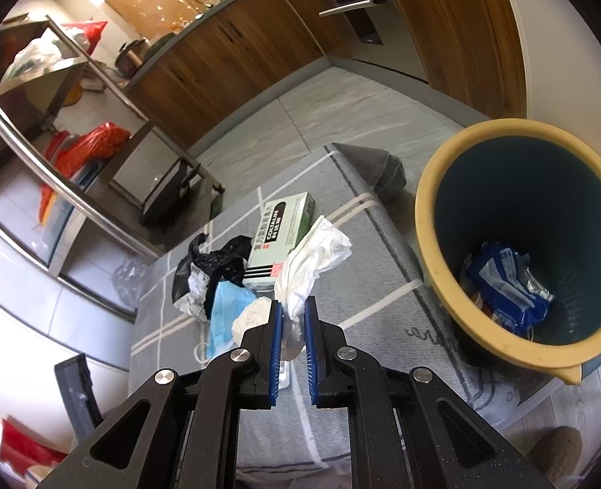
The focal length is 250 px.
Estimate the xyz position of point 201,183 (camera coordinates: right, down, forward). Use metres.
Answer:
(-0.408, -0.254, 0.939)

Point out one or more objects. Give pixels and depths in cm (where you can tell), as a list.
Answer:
- steel shelf rack [61,90]
- blue mask [226,314]: 24.3 cm
- bin [426,218]: 18.7 cm
- green box [282,226]: 30.1 cm
- black bag [214,266]: 26.9 cm
- blue wrapper [504,282]: 26.1 cm

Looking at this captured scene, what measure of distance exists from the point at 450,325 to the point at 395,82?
0.936m

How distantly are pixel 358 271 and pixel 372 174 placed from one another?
240 mm

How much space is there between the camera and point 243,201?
1.396ft

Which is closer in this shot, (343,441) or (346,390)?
(346,390)

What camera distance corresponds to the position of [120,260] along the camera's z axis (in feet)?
2.536

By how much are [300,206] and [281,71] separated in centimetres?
147.9

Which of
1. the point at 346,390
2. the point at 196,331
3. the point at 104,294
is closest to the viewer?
the point at 346,390

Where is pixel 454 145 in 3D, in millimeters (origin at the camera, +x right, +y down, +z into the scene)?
(163, -104, 208)

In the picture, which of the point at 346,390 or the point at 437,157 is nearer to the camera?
the point at 346,390

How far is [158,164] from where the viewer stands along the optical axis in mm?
1195

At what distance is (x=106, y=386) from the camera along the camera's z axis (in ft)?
1.520

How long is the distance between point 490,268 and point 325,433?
30.0 cm

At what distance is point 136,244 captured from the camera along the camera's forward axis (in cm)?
46.3

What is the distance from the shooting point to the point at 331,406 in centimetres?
6.6

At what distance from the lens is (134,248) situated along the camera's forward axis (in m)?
0.465

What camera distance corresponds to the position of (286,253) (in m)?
0.273
